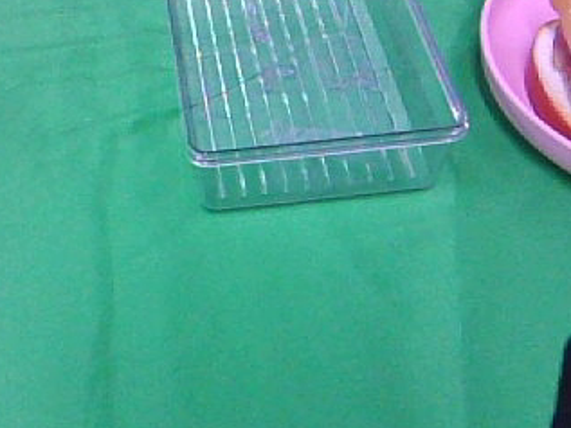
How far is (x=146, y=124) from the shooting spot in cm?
48.0

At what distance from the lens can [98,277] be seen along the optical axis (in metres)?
0.420

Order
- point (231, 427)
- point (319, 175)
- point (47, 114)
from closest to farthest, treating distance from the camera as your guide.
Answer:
1. point (231, 427)
2. point (319, 175)
3. point (47, 114)

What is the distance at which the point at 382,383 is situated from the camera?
0.397 m

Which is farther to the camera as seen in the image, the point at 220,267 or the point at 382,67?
the point at 382,67

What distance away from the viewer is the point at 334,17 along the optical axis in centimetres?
54.1

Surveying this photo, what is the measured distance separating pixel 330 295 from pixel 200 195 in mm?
86

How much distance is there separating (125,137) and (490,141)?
19.6 cm

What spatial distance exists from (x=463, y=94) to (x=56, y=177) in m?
0.229

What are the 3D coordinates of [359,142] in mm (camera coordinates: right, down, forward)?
(35, -34, 426)

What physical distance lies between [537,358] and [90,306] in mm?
201

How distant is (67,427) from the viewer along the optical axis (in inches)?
14.76

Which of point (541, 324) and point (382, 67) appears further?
point (382, 67)

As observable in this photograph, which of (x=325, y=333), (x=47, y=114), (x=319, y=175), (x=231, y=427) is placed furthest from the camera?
(x=47, y=114)

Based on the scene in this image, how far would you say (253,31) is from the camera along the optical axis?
0.530 m

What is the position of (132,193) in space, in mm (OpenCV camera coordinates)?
(-79, -11, 452)

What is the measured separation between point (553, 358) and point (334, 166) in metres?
0.131

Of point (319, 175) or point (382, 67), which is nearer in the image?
point (319, 175)

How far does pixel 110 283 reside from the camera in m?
0.419

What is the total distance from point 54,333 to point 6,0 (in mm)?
243

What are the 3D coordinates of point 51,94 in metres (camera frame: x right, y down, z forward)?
(-0.132, -0.068, 0.491)

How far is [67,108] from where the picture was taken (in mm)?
485

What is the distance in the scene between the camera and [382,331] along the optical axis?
412mm
